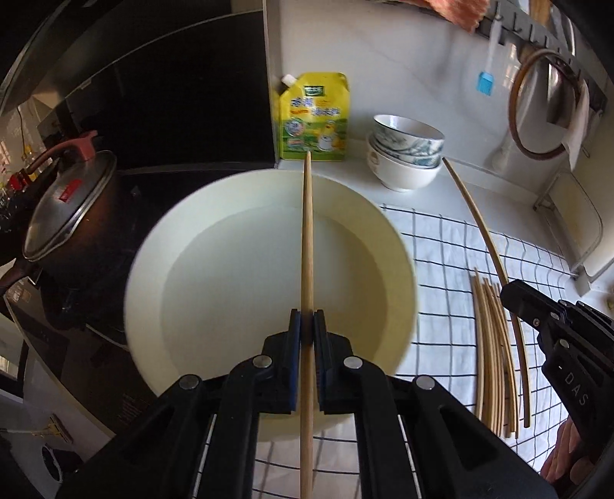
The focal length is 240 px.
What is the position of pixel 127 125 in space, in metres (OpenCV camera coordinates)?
(-0.394, -0.290, 0.340)

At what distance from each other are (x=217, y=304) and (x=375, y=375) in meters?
0.21

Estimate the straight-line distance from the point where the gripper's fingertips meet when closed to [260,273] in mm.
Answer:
144

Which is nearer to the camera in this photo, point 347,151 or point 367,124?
point 367,124

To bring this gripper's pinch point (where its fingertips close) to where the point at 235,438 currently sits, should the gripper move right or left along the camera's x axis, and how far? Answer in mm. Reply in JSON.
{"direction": "left", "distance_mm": 18}

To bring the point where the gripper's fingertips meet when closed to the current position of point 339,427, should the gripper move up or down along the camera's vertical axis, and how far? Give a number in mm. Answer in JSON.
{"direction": "down", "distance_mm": 136}

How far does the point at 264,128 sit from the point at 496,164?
1.578ft

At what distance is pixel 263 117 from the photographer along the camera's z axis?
1.093ft

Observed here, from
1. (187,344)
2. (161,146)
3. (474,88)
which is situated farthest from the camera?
(161,146)

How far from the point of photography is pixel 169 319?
0.23m

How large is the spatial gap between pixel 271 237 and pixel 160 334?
0.18 metres

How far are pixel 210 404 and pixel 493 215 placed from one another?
1.757ft

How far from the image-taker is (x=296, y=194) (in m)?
0.30

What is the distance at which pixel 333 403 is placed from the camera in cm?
6.7

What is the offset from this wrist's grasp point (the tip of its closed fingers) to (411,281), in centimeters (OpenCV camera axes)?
(9.6, -1.2, 6.8)

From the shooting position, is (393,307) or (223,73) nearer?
(393,307)

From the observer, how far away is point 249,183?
0.943 ft

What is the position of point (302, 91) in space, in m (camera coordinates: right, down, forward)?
(-0.007, -0.294, 0.343)

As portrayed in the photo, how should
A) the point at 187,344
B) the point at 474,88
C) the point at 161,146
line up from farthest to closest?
the point at 161,146 > the point at 474,88 > the point at 187,344

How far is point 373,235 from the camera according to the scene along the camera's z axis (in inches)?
10.42

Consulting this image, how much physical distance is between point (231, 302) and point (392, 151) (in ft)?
0.98

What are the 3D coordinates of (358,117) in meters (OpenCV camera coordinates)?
(0.096, -0.261, 0.376)

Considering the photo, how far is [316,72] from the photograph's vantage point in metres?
0.32

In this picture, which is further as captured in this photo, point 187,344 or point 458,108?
point 458,108

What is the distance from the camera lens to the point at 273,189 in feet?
0.97

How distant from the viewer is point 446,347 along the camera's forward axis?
0.23m

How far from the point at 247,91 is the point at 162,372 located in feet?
1.28
